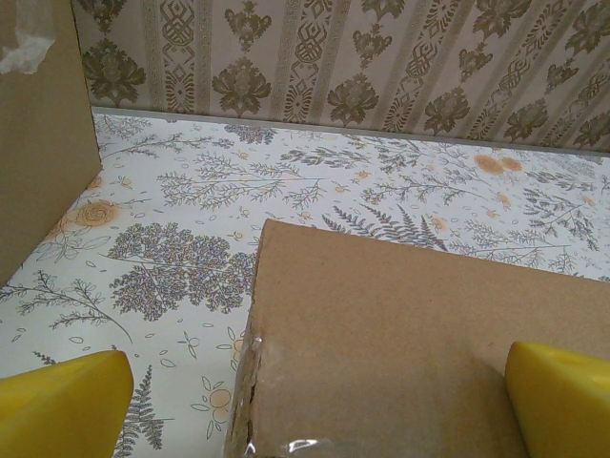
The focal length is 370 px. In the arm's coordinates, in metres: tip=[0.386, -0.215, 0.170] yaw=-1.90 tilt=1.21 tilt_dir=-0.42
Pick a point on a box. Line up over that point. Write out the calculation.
Box: pixel (376, 348)
Where the gripper would land: (315, 365)
Offset right in the picture ≈ 0.015 m
Offset up in the picture ≈ 0.003 m
Picture right, in the arm's axes = (cos(yaw), sin(yaw)) = (cos(-1.90), sin(-1.90)) = (-0.323, -0.946)
Picture up, in the arm's axes = (-sin(yaw), cos(yaw)) = (0.946, -0.323)
Move = offset right × picture right + offset up × picture up = 0.015 × (-0.323, -0.946) + 0.003 × (0.946, -0.323) = (-0.002, -0.015) m
Target = tip + move = (0.386, -0.215) + (-0.002, -0.015) = (0.384, -0.230) m
Distance to move = √((-0.002)² + (-0.015)²) = 0.015 m
Already lined up (within 0.02 m)? 0.015 < 0.02, so yes
